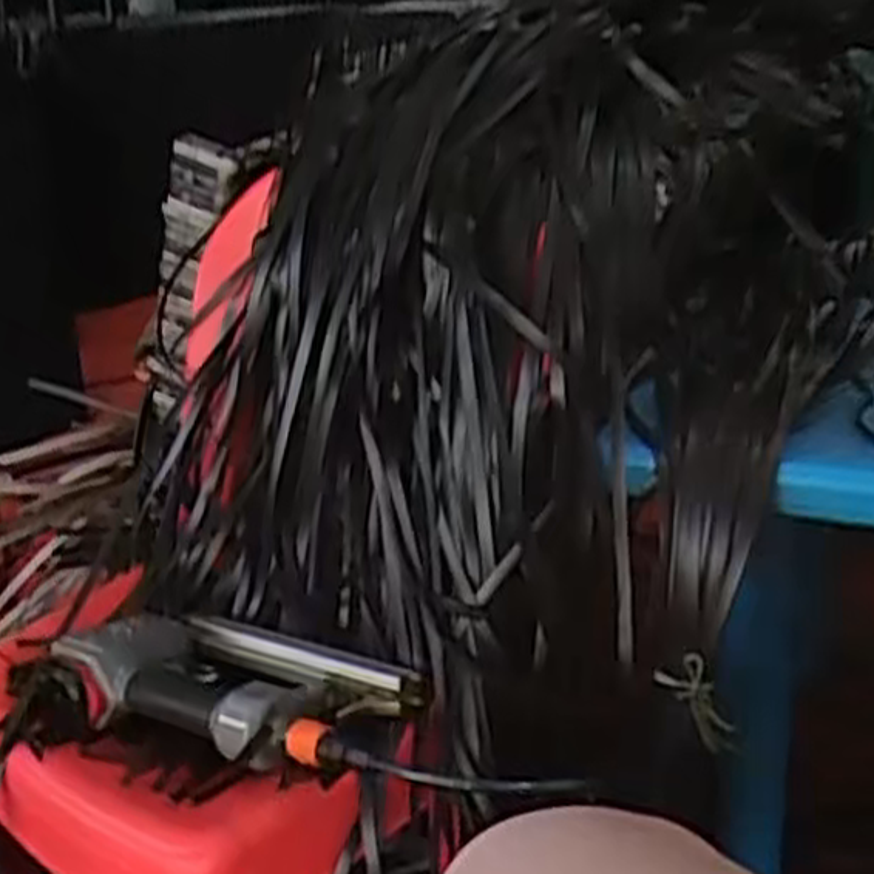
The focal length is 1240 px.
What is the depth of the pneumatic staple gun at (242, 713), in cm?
86.3
